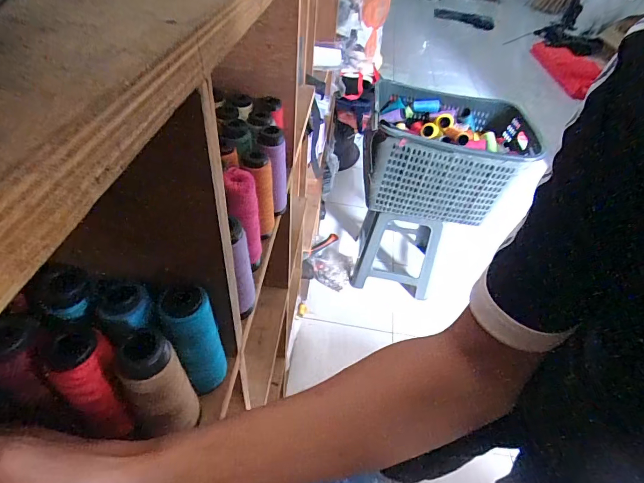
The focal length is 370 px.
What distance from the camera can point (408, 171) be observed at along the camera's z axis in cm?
120.7

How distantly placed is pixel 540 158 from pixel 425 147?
33.4cm

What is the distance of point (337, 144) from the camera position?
2.053 meters

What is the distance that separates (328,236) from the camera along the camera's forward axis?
174.4cm

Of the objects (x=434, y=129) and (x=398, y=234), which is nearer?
(x=434, y=129)

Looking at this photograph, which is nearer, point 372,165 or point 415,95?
point 372,165

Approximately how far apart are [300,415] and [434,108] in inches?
53.73

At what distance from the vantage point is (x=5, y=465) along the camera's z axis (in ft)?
0.600

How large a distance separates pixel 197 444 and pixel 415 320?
5.045 ft

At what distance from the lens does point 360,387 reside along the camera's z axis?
0.274 meters

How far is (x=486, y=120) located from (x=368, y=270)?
2.544 feet

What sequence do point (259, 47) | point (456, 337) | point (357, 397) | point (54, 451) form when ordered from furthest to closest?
point (259, 47) → point (456, 337) → point (357, 397) → point (54, 451)

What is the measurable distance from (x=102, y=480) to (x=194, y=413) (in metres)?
0.108

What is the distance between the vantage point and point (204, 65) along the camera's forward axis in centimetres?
18.2

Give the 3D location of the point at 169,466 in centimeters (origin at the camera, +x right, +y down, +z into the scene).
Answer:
(-8.5, 12.6, 20.9)

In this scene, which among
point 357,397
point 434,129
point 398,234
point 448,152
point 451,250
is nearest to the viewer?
point 357,397

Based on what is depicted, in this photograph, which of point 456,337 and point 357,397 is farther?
point 456,337

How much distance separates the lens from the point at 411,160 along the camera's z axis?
117.7cm

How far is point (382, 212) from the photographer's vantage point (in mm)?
1357

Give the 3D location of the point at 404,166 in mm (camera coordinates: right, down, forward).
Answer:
(266, -240, 1198)

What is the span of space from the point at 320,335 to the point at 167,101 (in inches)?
55.50

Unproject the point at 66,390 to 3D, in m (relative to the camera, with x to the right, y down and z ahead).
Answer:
(-0.168, 0.098, 0.245)

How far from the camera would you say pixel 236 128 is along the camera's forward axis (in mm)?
449
